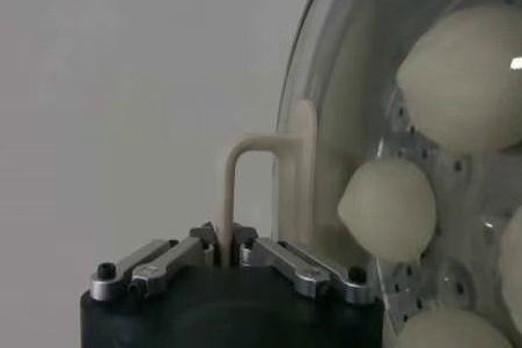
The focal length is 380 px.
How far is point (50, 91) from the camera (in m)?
0.534
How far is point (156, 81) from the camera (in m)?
0.531
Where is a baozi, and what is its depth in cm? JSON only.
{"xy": [477, 73], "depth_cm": 17.5}
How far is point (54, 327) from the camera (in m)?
0.542
